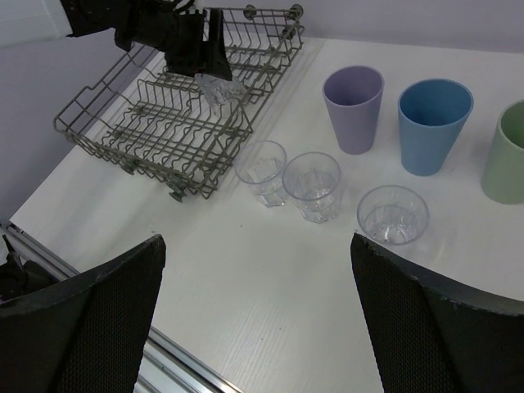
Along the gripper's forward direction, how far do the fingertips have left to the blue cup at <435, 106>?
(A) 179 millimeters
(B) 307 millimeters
(B)
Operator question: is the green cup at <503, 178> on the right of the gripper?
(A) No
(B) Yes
(B)
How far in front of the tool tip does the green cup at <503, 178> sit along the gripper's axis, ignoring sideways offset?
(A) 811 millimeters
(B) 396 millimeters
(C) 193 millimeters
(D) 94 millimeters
(C)
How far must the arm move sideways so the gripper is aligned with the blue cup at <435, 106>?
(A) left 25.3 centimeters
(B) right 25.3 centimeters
(B)
